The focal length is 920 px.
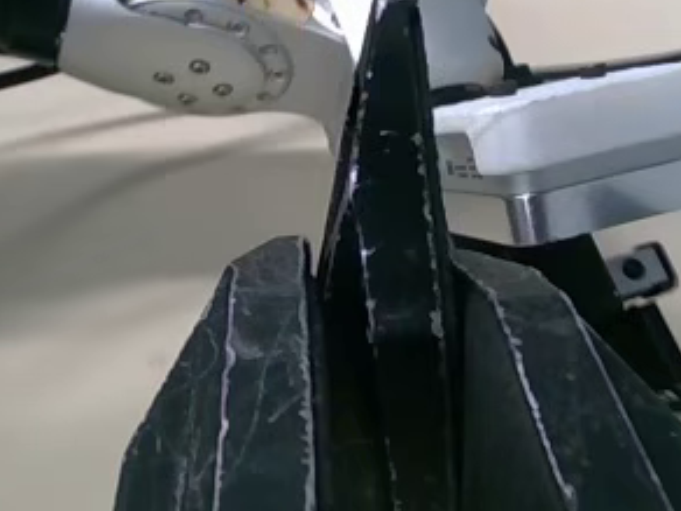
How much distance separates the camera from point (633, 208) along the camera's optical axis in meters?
0.159

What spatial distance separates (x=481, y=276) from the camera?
0.272 feet

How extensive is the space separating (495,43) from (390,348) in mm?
186

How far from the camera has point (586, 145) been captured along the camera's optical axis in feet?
0.507

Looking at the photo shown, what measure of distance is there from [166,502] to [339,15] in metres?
0.204

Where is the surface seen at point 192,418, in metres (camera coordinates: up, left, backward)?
(-0.012, 0.011, -0.067)

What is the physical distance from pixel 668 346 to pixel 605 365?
0.472ft

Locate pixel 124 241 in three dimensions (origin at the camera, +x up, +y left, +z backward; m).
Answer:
(0.005, 0.071, -0.300)

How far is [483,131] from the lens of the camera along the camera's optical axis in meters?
0.159

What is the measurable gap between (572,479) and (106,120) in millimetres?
306

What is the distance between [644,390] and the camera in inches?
2.76

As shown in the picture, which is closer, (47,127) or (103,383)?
(103,383)

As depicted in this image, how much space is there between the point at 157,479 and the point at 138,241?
9.59 inches

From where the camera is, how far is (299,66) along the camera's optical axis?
0.261m

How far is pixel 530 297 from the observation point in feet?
0.258

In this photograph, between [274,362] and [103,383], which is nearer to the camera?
[274,362]

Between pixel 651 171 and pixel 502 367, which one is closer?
pixel 502 367

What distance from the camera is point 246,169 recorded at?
0.326 m

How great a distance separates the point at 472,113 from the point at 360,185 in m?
0.084

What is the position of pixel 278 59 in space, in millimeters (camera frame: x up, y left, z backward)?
(56, 18, -258)

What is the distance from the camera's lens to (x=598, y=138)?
155 mm

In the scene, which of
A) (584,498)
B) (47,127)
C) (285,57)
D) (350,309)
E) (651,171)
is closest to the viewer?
(584,498)

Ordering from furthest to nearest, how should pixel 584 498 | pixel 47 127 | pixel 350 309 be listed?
pixel 47 127 > pixel 350 309 > pixel 584 498
